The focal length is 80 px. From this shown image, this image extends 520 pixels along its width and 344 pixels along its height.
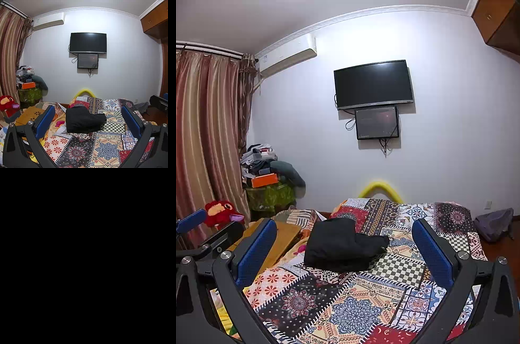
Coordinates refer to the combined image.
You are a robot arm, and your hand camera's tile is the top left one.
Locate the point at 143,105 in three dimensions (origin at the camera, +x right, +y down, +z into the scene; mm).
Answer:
(1325, 484, 1356)

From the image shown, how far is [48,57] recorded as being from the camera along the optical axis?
154.4 centimetres

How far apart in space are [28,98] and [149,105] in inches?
116.49

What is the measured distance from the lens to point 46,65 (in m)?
1.578

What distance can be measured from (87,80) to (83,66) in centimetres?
29.2

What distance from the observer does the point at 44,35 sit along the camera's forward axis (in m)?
1.448

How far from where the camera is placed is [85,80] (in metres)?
1.605

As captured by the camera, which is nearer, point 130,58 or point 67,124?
point 67,124

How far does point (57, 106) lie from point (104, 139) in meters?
0.825

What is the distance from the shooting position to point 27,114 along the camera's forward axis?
26.12 inches

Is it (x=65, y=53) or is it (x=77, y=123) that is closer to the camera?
(x=77, y=123)

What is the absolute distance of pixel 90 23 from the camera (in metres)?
1.359

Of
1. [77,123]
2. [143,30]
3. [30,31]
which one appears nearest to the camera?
[77,123]

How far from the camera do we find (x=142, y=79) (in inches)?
59.86

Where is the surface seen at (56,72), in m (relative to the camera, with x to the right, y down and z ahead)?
(-0.582, -0.245, 1.598)

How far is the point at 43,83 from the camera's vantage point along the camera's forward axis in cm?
152.2

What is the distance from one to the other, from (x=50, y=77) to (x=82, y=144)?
1528 mm
